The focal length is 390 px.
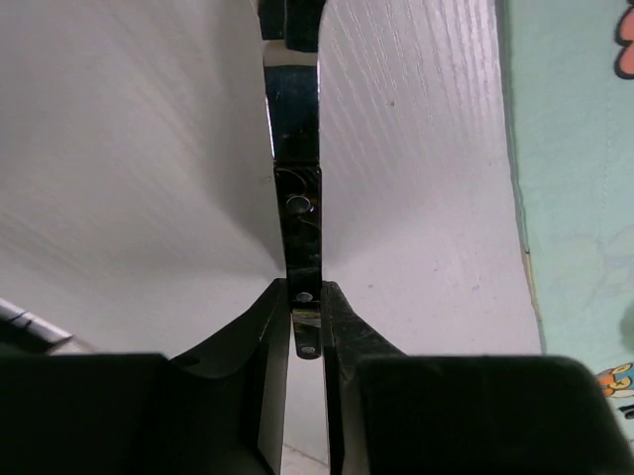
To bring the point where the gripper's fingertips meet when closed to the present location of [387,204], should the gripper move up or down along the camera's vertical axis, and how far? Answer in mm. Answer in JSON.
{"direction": "up", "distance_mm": 30}

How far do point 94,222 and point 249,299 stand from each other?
0.07 metres

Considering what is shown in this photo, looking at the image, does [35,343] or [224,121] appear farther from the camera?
[35,343]

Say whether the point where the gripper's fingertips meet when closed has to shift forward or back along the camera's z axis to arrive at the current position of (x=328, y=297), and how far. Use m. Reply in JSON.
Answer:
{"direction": "back", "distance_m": 0.031}

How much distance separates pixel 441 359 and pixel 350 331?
0.191 ft

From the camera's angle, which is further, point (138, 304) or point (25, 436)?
point (138, 304)

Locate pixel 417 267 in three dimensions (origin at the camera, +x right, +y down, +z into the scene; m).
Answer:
(0.041, 0.010, 0.162)

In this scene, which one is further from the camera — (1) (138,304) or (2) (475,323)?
(2) (475,323)

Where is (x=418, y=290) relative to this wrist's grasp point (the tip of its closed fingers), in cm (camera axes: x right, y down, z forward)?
(5.0, 0.5, 2.4)

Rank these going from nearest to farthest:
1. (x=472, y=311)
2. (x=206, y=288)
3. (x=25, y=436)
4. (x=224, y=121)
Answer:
(x=25, y=436) < (x=224, y=121) < (x=206, y=288) < (x=472, y=311)

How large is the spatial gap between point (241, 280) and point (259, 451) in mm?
88

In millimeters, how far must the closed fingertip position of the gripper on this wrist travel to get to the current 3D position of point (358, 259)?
24

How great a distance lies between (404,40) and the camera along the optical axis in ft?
0.32

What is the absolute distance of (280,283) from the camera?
0.14 meters

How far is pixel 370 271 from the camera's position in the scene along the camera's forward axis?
0.16 m

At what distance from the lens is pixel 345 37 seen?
94 mm

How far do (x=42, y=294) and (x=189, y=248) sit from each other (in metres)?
0.06

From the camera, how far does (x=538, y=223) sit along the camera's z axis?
150 mm

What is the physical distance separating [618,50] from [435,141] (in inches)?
2.06

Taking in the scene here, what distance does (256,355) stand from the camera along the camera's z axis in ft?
0.25

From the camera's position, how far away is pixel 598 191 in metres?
0.14

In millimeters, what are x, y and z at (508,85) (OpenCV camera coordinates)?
(53, -44, 108)

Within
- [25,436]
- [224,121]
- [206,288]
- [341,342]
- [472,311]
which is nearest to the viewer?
[25,436]

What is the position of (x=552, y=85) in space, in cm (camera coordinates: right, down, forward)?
(6.6, -4.5, 10.9)

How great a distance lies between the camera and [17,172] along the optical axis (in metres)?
0.11

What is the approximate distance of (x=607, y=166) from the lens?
133mm

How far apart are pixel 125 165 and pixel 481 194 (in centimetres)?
11.7
